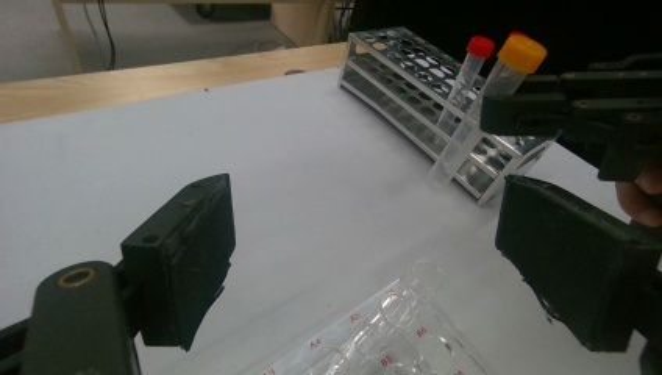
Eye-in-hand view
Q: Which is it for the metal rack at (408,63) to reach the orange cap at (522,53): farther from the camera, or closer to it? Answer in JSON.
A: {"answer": "closer"}
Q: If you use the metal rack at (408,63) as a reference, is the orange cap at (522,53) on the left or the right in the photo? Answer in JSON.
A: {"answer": "right"}
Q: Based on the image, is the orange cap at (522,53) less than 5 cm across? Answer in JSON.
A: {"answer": true}
